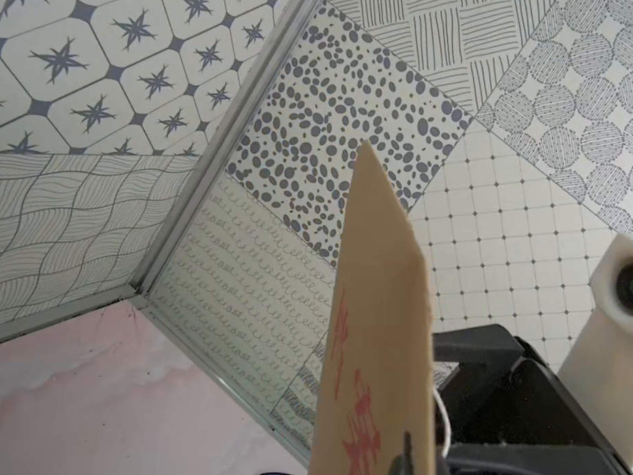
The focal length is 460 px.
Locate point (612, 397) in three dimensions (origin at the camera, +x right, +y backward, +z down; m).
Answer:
(0.124, -0.173, 0.064)

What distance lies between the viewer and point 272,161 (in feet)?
2.81

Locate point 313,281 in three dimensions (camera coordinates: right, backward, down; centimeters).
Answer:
(0.2, -85.3, 7.2)

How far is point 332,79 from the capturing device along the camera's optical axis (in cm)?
78.6

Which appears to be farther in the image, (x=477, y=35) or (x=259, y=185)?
(x=259, y=185)

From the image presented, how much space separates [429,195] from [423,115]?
0.12m

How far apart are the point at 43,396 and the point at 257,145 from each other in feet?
1.50

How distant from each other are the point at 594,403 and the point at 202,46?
668 mm

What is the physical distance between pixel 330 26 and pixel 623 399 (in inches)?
28.84

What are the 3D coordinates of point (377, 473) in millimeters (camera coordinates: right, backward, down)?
(16, -112, 53)

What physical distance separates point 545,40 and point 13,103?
2.180ft

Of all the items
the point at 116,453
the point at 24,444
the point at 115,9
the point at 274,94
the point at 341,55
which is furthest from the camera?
the point at 274,94

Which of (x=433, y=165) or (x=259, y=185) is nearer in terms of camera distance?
(x=433, y=165)

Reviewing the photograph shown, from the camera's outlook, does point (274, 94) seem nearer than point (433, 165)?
No

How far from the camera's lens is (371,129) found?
2.511 ft

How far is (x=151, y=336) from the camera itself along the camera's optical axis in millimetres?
868

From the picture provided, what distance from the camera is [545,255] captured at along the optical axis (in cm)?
66.6

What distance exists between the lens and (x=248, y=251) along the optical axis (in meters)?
0.90

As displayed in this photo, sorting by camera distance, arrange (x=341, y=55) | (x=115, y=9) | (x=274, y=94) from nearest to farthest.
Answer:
1. (x=115, y=9)
2. (x=341, y=55)
3. (x=274, y=94)

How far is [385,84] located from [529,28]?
240mm

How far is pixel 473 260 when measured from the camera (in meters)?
0.72

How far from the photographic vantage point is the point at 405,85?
28.74 inches

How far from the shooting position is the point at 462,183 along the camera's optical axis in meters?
0.71
